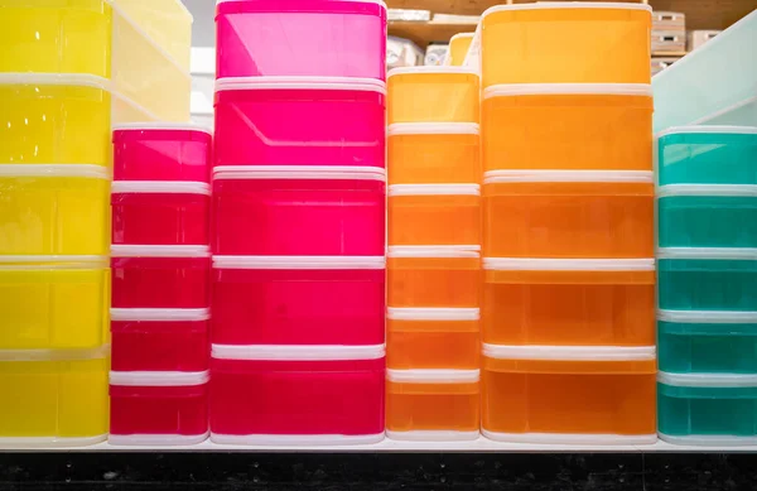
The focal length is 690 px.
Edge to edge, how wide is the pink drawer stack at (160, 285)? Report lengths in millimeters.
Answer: Around 179 mm across.
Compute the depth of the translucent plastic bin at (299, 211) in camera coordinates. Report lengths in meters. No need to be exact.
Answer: 1.29 m.
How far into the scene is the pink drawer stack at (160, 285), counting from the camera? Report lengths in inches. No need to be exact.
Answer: 50 in.
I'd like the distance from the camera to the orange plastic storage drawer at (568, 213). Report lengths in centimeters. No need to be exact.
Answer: Maybe 129 cm.
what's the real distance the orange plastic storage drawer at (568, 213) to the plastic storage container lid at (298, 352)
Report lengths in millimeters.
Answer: approx 569 mm
